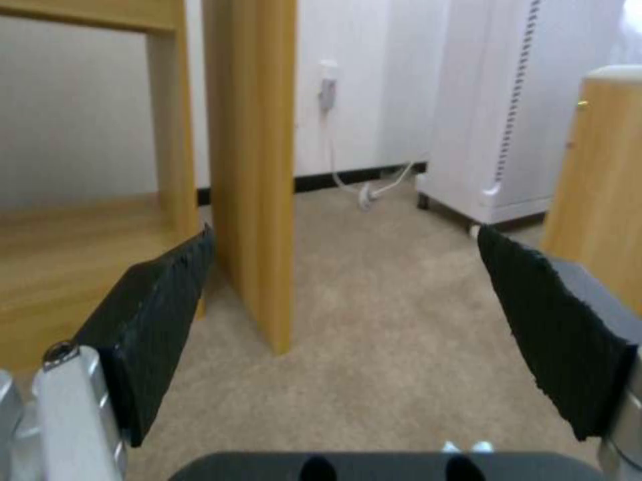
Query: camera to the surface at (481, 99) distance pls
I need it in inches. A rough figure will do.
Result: 33
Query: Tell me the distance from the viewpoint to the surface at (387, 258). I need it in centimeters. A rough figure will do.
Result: 77
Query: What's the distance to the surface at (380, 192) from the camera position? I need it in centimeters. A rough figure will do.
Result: 115
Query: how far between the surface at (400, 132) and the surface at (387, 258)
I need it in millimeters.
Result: 651
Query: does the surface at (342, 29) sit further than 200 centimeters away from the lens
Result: no
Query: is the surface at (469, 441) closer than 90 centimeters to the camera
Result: yes
